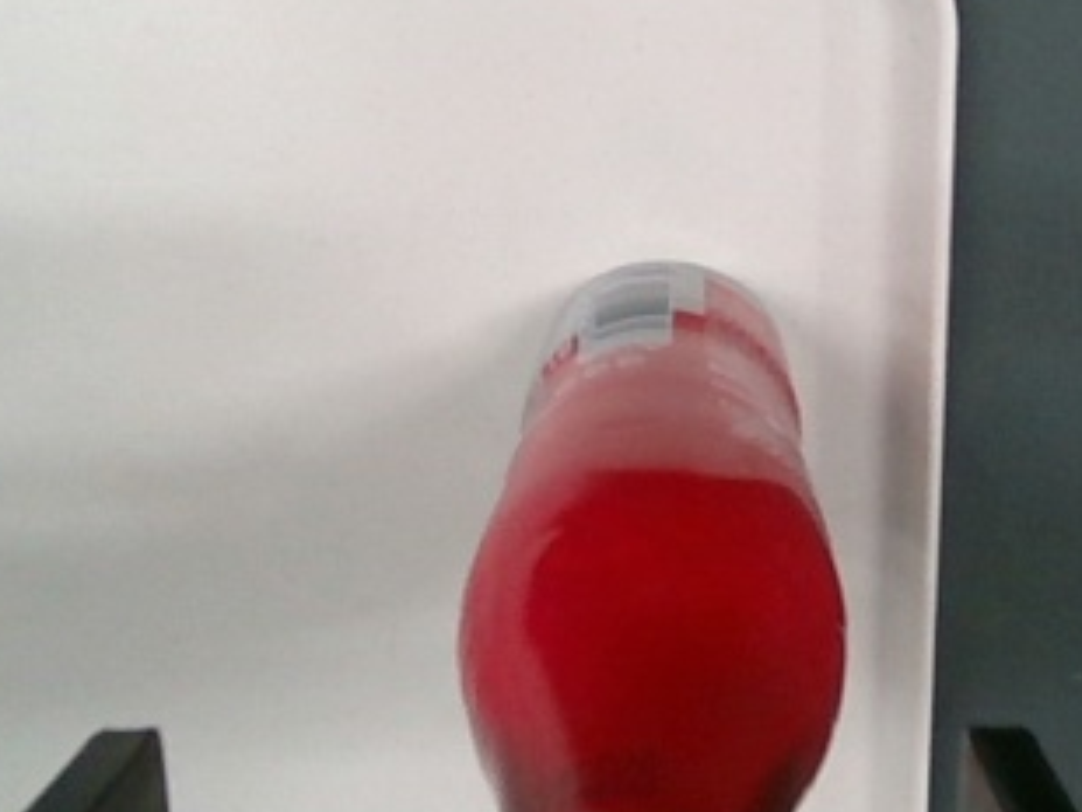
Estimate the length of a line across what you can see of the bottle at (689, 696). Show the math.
True size ≈ 4.3 cm
Opposite edges: (467, 696), (838, 696)
Size in the image = 838 − 467 = 371 px
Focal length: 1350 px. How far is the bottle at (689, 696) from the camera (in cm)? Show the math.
Depth = focal length × true size ÷ size in the image = 1350 × 4.3 ÷ 371 = 15.6 cm
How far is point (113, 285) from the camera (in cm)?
28.2
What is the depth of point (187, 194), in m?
0.277
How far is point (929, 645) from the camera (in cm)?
29.7
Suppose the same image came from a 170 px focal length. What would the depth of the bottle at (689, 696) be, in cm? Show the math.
Depth = focal length × true size ÷ size in the image = 170 × 4.3 ÷ 371 = 2.0 cm
